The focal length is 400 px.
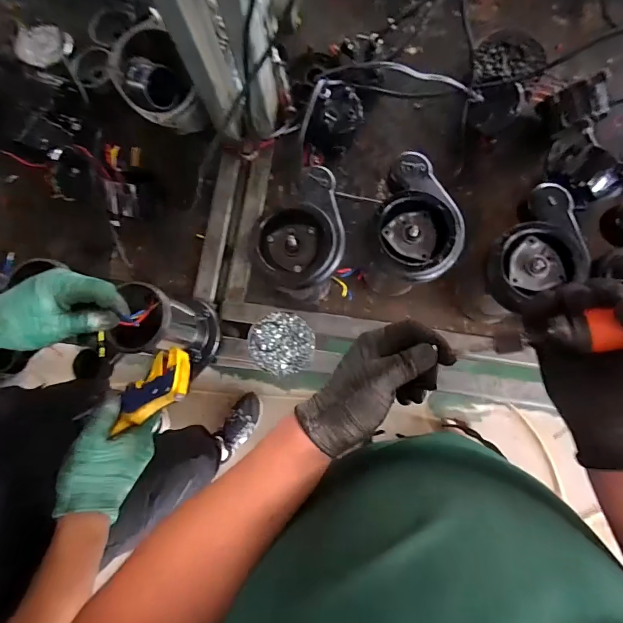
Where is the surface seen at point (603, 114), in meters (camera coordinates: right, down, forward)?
(0.475, -0.320, 0.644)

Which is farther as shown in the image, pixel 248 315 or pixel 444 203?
pixel 248 315

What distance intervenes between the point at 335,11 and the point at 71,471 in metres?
0.868

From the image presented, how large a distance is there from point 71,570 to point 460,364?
58.1cm

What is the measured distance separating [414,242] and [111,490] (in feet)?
1.460

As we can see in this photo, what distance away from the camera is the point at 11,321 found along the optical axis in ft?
1.336

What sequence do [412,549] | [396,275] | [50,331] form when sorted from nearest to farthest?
[412,549] → [50,331] → [396,275]

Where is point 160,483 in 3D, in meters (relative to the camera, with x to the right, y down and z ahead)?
(-0.241, 0.274, 0.631)

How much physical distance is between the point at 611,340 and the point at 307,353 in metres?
0.416

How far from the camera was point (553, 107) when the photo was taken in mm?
662

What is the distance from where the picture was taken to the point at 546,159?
26.96 inches

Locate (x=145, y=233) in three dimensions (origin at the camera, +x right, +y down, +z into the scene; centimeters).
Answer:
(-28.7, -13.5, 68.8)

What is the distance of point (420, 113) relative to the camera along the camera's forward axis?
746mm

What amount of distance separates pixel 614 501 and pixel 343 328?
0.430m

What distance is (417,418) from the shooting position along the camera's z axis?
1318 mm

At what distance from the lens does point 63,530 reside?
0.377m

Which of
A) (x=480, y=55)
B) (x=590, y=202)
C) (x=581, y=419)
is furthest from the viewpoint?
(x=480, y=55)

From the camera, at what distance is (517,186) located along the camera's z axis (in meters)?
0.701

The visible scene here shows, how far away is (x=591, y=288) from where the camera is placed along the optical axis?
313mm

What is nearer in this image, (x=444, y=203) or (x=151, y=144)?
(x=444, y=203)

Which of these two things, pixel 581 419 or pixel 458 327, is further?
pixel 458 327

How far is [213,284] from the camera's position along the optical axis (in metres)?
0.698

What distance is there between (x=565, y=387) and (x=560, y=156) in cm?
50.5
